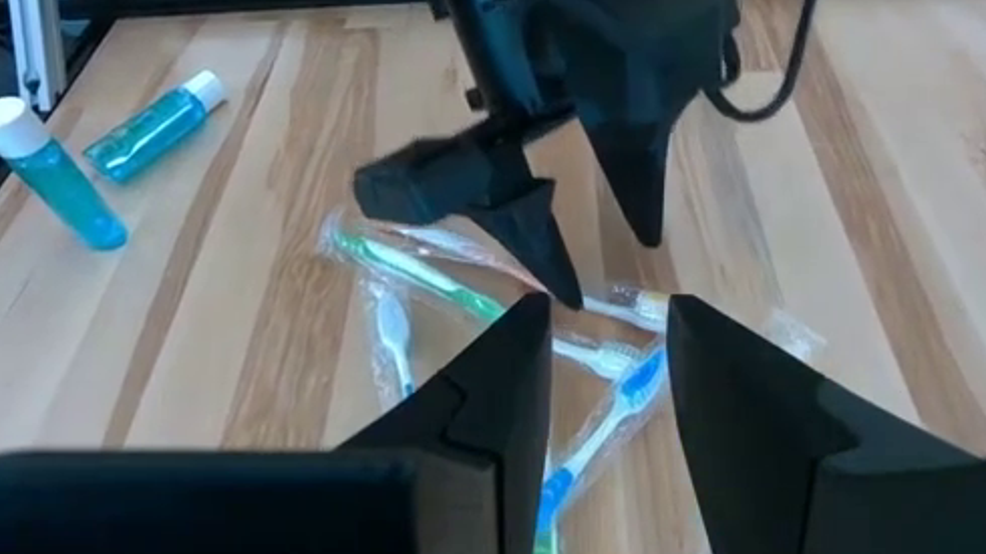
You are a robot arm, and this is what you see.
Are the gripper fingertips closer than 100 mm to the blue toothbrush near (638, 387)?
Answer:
No
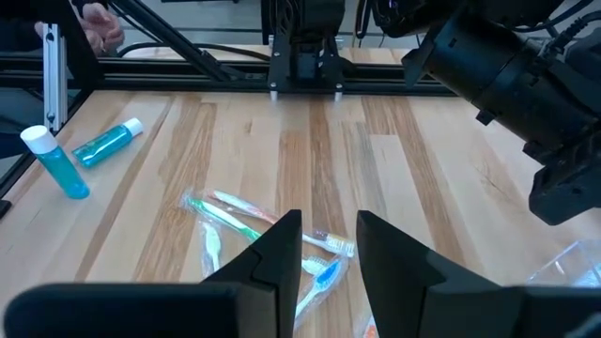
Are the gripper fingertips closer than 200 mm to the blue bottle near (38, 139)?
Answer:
No
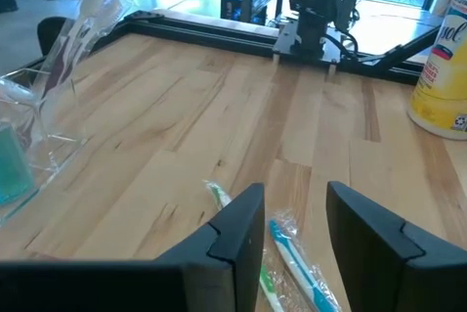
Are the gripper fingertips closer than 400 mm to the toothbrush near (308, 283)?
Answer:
Yes
